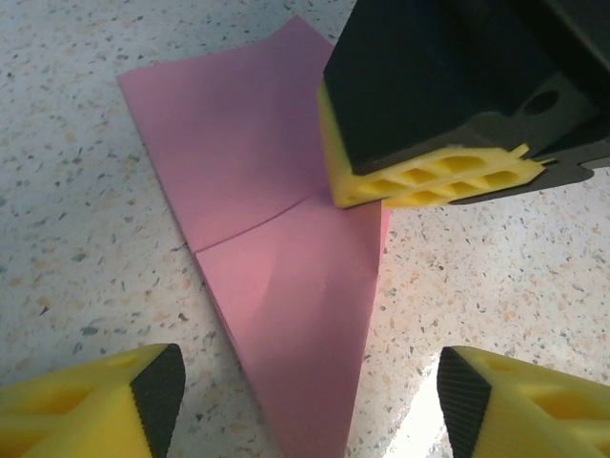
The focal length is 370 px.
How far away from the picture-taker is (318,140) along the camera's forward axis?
17.8 cm

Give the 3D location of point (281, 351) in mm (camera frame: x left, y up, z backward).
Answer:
(8, -44, -133)

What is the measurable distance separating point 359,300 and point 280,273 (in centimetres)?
3.3

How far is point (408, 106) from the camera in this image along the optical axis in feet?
0.261

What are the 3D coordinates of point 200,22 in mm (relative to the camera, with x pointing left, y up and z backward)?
(54, 107, -192)

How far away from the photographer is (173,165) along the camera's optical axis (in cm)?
15.4

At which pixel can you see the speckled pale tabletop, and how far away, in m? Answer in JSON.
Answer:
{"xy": [76, 192], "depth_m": 0.139}

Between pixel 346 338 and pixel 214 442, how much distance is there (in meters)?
0.057

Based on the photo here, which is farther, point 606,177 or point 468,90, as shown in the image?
point 606,177

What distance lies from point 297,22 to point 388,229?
13.3cm

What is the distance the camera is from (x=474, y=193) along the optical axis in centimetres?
10.9

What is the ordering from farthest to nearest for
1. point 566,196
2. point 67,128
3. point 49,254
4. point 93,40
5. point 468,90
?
point 566,196, point 93,40, point 67,128, point 49,254, point 468,90

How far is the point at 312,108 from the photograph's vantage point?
0.608ft

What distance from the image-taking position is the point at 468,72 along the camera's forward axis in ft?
0.237

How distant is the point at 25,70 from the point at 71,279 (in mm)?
97

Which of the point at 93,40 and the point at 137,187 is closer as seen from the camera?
the point at 137,187

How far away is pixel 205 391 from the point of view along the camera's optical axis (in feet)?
0.400

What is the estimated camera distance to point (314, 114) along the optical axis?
0.184m
